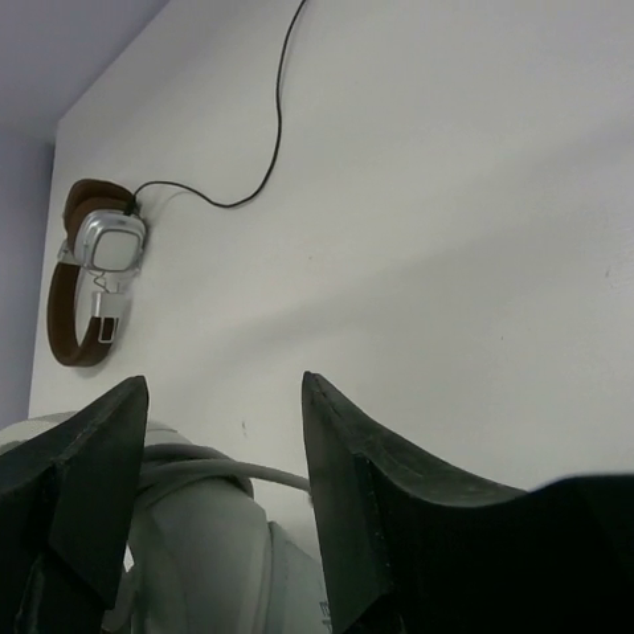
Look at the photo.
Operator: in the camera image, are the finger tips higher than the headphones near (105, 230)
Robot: No.
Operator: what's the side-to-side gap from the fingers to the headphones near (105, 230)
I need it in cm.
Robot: 12.6 centimetres left.
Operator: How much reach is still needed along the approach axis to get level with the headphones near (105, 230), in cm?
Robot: 31.2 centimetres.
